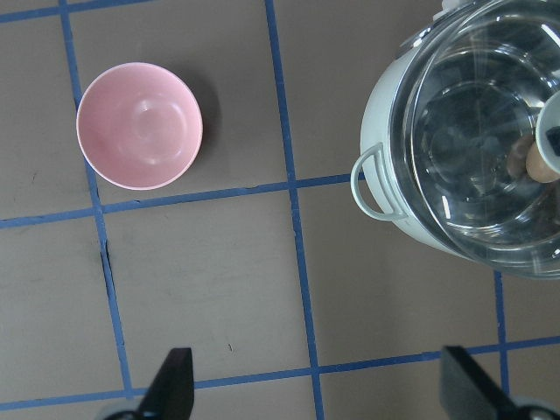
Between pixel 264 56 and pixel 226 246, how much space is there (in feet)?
0.76

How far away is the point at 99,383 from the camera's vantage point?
51.9 cm

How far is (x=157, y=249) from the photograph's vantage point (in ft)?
1.65

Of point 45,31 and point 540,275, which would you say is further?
point 45,31

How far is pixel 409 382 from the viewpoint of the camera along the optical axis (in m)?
0.52

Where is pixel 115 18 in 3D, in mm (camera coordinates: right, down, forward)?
(-197, -224, 474)

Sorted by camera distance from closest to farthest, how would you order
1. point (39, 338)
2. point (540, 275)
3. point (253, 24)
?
point (540, 275) → point (253, 24) → point (39, 338)

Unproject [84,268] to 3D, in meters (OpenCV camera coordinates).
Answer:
(-0.249, 0.074, 0.504)

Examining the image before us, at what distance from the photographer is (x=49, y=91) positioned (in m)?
0.48

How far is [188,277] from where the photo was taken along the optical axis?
505mm

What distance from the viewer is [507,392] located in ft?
1.70

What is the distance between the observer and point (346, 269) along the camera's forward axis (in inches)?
19.81

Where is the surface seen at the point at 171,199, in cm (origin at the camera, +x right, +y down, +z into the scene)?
(-13.8, -1.1, 49.5)

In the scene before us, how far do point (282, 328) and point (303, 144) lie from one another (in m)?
0.23

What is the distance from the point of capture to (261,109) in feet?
1.59

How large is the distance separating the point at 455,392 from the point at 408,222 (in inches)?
11.05

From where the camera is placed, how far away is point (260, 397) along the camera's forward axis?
20.47 inches

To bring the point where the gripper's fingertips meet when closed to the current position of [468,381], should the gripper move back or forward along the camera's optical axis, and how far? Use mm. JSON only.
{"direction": "back", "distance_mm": 38}

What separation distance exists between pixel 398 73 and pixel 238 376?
0.40 meters

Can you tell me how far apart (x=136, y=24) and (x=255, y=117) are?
177 mm

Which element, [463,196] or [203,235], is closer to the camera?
[463,196]

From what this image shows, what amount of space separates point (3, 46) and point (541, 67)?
1.968 feet

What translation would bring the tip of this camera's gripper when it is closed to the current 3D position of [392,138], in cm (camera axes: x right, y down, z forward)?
(8.6, -12.2, 20.6)

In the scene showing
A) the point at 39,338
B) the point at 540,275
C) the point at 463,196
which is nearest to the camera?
the point at 540,275

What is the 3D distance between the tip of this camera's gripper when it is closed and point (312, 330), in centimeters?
36.4

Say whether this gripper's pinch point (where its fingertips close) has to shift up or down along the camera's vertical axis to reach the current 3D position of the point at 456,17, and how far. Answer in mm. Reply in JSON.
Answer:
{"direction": "up", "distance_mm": 228}

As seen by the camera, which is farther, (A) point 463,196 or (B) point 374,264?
(B) point 374,264
